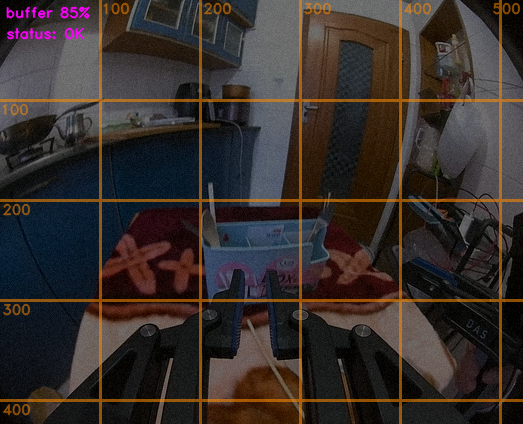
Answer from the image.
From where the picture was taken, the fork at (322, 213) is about 317 mm away.
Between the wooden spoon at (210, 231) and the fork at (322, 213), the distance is 179 mm.
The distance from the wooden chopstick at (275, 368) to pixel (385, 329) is 195 mm.
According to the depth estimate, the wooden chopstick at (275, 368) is 198 mm from the camera.
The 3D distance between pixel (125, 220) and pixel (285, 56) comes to 1561 mm.
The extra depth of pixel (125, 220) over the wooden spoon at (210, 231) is 401 mm.
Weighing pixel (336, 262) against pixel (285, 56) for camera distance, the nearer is pixel (336, 262).
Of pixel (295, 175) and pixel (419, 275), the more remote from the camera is pixel (295, 175).
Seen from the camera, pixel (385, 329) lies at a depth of 246 mm.
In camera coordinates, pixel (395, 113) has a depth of 1048 mm.
